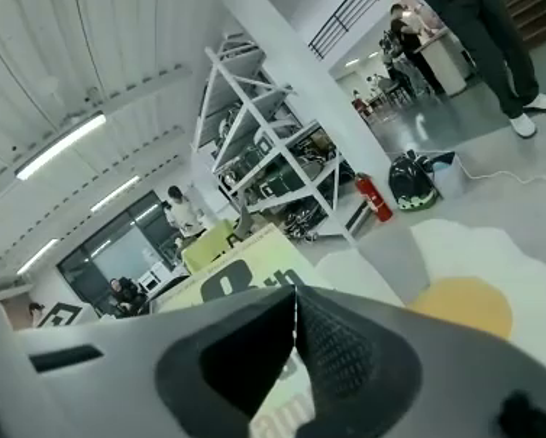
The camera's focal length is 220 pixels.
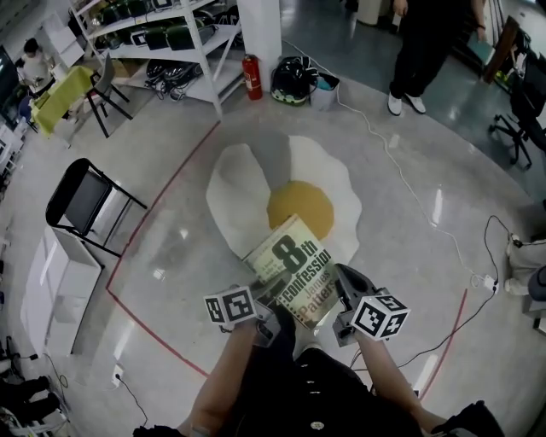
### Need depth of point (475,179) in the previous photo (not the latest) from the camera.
3.9ft.

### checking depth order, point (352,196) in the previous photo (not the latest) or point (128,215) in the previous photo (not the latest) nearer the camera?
Point (352,196) in the previous photo (not the latest).

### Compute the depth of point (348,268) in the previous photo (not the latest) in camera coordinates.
2.8ft.

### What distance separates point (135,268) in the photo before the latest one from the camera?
17.7ft.

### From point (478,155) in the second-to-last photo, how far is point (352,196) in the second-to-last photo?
4.2ft.

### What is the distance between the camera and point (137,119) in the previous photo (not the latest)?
10.6ft.

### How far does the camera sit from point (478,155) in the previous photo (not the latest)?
3.6ft.

